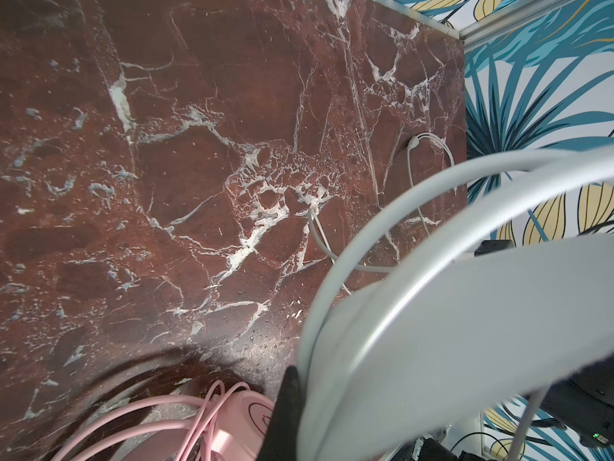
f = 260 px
1. i need the depth for point (38, 237)
About 19.2 cm
2. At what distance from the camera does point (521, 121) appear?
About 55.1 cm
3. Point (7, 378) — depth?
About 18.7 cm
4. quick q: point (591, 88) under 100 cm from the cam?
Yes
5. Tell me the distance between the camera and point (118, 243).
About 22.1 cm
